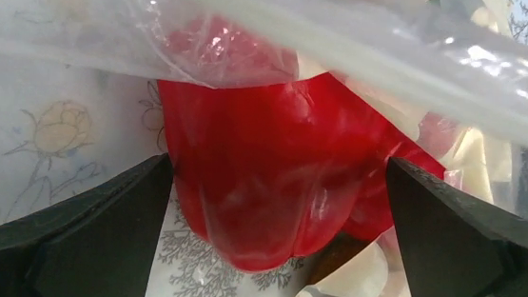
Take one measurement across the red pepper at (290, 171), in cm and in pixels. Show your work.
True span ≈ 10.0 cm
Endpoints: (175, 177), (439, 165)
Span in pixels = √((439 − 175)² + (177 − 165)²) = 264 px
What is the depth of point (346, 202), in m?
0.15
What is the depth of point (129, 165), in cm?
15.2
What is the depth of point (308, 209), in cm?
14.0
